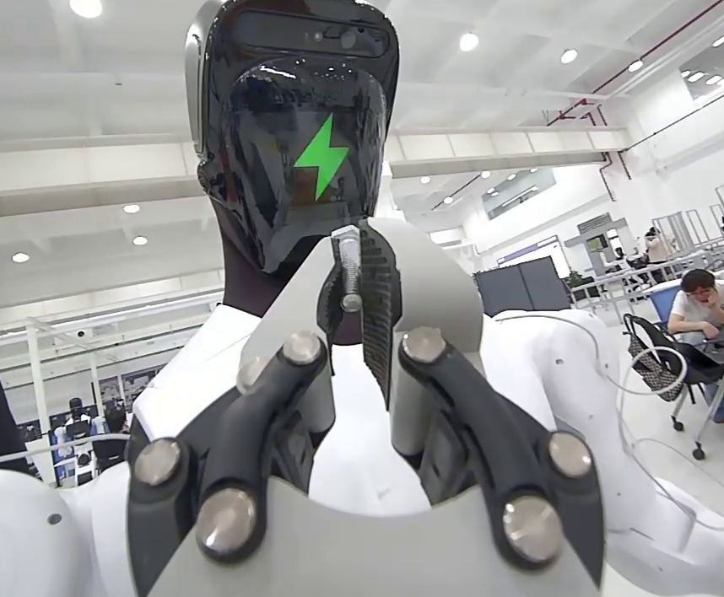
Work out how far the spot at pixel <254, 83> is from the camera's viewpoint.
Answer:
0.27 meters
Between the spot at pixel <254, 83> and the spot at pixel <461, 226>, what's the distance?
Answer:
7.45 meters
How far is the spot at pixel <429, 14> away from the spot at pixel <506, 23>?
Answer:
1.10 meters
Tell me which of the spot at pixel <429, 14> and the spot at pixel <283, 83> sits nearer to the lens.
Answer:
the spot at pixel <283, 83>
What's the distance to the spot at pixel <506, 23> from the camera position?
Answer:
4.49 meters
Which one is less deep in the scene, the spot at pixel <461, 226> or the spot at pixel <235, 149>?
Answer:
the spot at pixel <235, 149>
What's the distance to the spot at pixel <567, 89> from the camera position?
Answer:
6.34 meters
